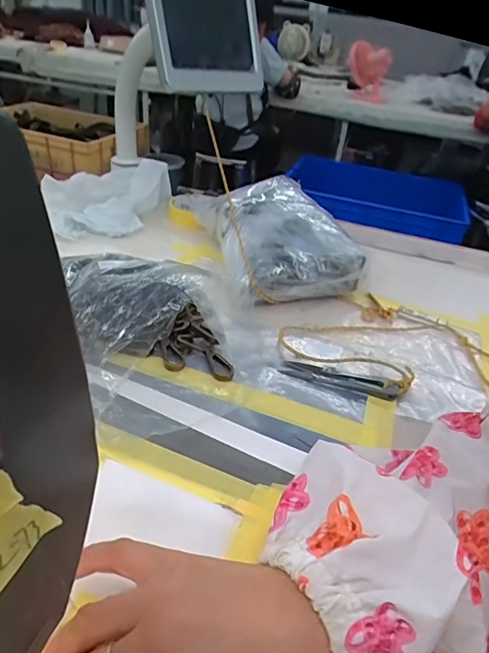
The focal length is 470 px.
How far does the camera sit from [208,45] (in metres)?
0.516

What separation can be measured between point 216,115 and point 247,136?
0.636 feet

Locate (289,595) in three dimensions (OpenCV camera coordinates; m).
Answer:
(0.020, 0.116, 0.205)

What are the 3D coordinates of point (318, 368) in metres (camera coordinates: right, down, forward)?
(0.067, 0.039, 0.433)

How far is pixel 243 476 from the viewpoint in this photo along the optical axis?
0.325 meters

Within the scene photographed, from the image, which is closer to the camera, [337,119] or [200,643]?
[200,643]

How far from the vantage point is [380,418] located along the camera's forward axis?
39.0 centimetres

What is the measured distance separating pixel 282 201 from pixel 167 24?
21.9 cm

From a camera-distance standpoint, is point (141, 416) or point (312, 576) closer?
point (312, 576)

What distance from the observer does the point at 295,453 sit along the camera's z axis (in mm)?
351

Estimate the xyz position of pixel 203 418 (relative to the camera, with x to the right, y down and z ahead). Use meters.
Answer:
(-0.032, 0.071, 0.366)

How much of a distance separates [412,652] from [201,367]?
26.6cm

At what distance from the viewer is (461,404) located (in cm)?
40.9

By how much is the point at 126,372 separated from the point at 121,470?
0.103 m

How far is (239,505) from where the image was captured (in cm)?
30.5

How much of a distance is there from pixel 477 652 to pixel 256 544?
12.2 cm

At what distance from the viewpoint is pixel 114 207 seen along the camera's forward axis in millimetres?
683

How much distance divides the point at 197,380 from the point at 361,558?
0.732 feet

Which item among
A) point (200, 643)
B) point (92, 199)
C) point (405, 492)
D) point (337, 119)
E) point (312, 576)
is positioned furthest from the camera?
point (337, 119)

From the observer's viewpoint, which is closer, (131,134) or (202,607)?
(202,607)

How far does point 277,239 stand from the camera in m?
0.526

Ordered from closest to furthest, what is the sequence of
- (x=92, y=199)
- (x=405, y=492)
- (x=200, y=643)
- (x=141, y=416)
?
(x=200, y=643) < (x=405, y=492) < (x=141, y=416) < (x=92, y=199)

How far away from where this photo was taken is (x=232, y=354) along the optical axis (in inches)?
16.90
